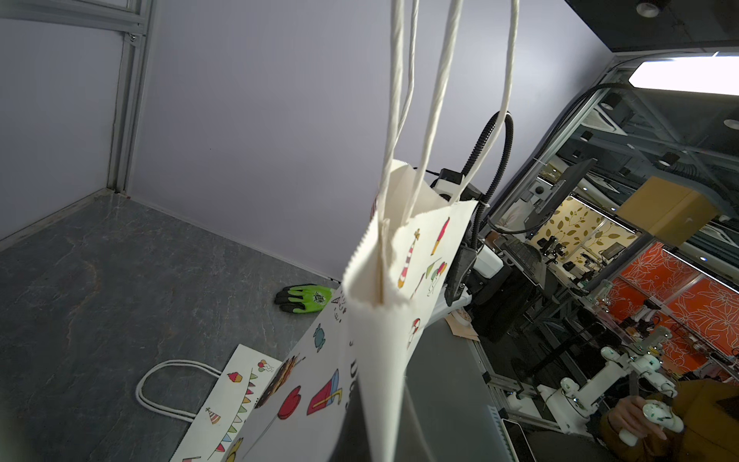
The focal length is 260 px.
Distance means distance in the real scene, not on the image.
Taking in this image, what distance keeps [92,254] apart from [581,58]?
3.962 ft

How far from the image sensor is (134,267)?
55.0 cm

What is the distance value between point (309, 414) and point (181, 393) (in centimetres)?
45.9

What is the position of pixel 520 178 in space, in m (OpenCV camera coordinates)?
(0.454, -0.141, 0.795)

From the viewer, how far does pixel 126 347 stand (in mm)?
444

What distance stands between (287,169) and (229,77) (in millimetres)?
235

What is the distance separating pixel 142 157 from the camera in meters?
0.68

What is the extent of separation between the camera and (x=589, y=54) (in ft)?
2.18

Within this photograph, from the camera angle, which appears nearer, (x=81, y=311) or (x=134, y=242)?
(x=81, y=311)

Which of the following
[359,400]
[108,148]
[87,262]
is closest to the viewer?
[359,400]

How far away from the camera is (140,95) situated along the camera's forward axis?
61.2 cm

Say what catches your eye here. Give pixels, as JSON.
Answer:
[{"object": "bag", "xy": [383, 280]}]

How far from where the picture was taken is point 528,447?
73.7 cm

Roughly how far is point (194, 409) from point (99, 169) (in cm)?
57.9

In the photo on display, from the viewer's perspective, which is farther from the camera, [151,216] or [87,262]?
[151,216]

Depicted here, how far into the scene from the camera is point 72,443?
1.116ft

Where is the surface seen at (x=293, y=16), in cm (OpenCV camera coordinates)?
(-17.7, -44.0, 57.7)

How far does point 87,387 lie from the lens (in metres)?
0.39
